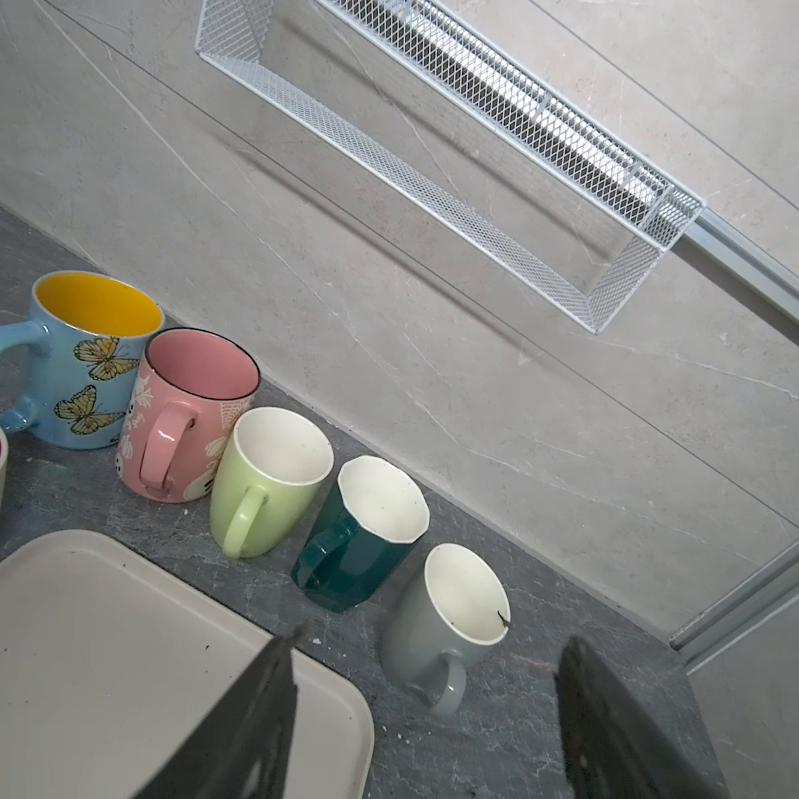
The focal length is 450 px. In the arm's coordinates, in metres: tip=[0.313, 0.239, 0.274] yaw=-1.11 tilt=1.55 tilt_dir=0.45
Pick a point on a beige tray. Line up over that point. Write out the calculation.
Beige tray: pixel (52, 684)
Going straight down, the gripper lands: below the picture
Offset right in the picture ≈ -0.108 m
Offset up in the picture ≈ 0.096 m
Picture right, in the arm's axes = (cos(yaw), sin(yaw)) = (cos(-1.11), sin(-1.11)) = (0.445, -0.896)
Picture up, in the arm's axes = (-sin(yaw), cos(yaw)) = (0.896, 0.445)
Move = offset right × picture right + offset up × picture up = -0.108 × (0.445, -0.896) + 0.096 × (0.896, 0.445) = (0.038, 0.139) m
Goal = tip + move = (0.313, 0.239) + (0.038, 0.139) = (0.351, 0.378) m
Distance to move = √(0.038² + 0.139²) = 0.144 m
Lined up before moving (within 0.02 m)? 0.144 ≥ 0.02, so no
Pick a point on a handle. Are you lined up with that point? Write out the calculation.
Handle: pixel (176, 417)
Going straight down, the gripper lands: below the picture
Offset right in the picture ≈ -0.122 m
Offset up in the picture ≈ 0.206 m
Picture right, in the arm's axes = (cos(yaw), sin(yaw)) = (cos(-1.11), sin(-1.11)) = (0.445, -0.896)
Picture up, in the arm's axes = (-sin(yaw), cos(yaw)) = (0.896, 0.445)
Move = offset right × picture right + offset up × picture up = -0.122 × (0.445, -0.896) + 0.206 × (0.896, 0.445) = (0.130, 0.201) m
Goal = tip + move = (0.313, 0.239) + (0.130, 0.201) = (0.443, 0.440) m
Distance to move = √(0.130² + 0.201²) = 0.239 m
Lined up (within 0.02 m)? 0.239 ≥ 0.02, so no
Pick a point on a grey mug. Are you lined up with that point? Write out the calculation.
Grey mug: pixel (425, 664)
Going straight down, the gripper lands: below the picture
Offset right in the picture ≈ 0.112 m
Offset up in the picture ≈ 0.153 m
Picture right, in the arm's axes = (cos(yaw), sin(yaw)) = (cos(-1.11), sin(-1.11)) = (0.445, -0.896)
Picture up, in the arm's axes = (-sin(yaw), cos(yaw)) = (0.896, 0.445)
Move = offset right × picture right + offset up × picture up = 0.112 × (0.445, -0.896) + 0.153 × (0.896, 0.445) = (0.187, -0.032) m
Goal = tip + move = (0.313, 0.239) + (0.187, -0.032) = (0.500, 0.207) m
Distance to move = √(0.187² + (-0.032)²) = 0.190 m
Lined up (within 0.02 m)? 0.190 ≥ 0.02, so no
